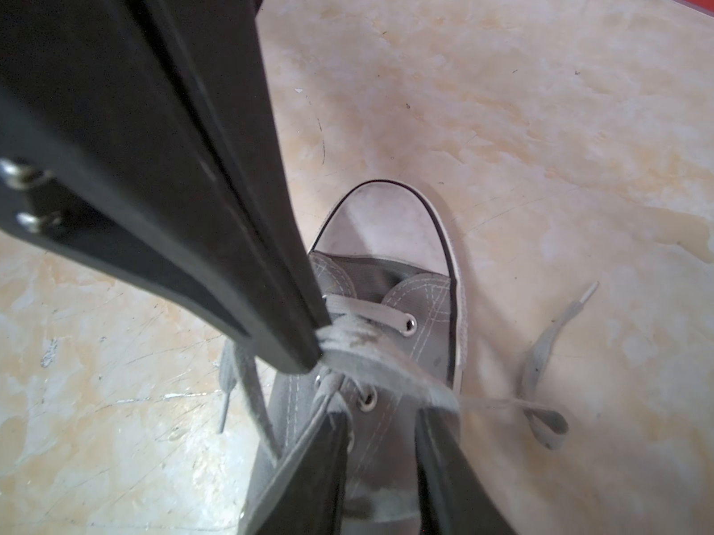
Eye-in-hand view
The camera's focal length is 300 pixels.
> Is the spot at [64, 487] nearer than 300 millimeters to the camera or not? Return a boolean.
true
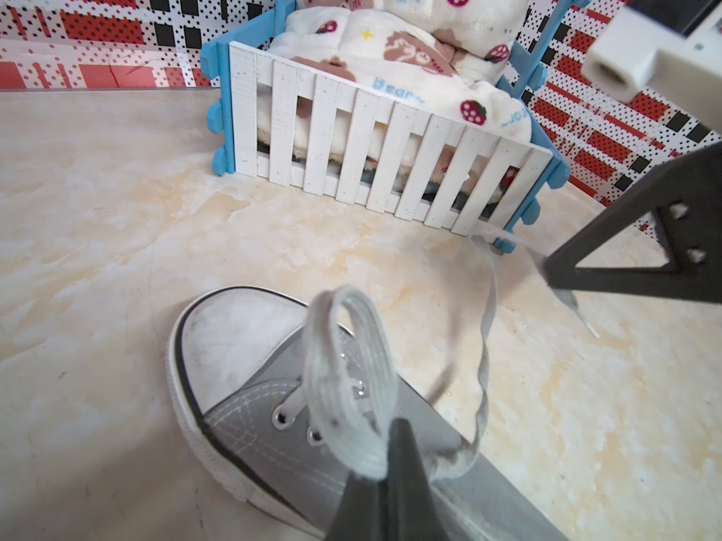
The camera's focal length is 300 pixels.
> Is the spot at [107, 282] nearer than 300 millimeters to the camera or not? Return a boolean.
true
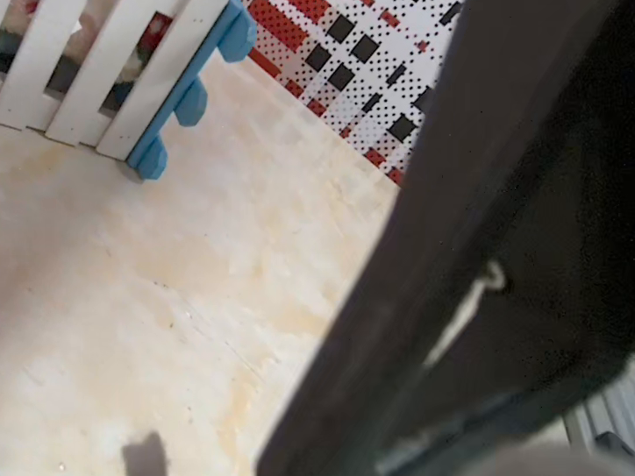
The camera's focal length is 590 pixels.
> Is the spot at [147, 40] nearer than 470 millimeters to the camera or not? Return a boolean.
true
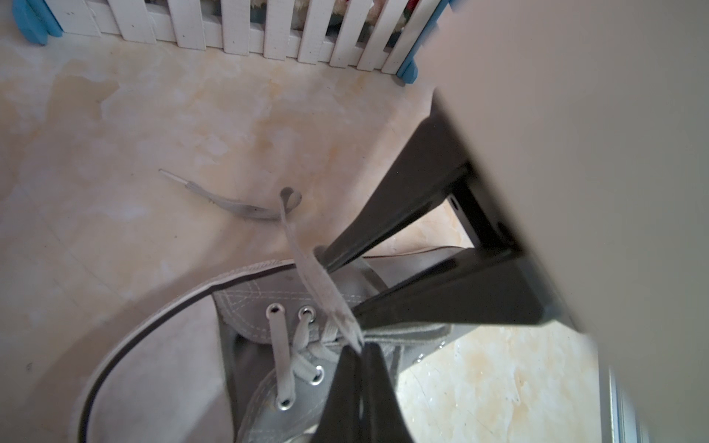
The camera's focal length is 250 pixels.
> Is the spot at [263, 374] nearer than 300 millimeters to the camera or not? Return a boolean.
true
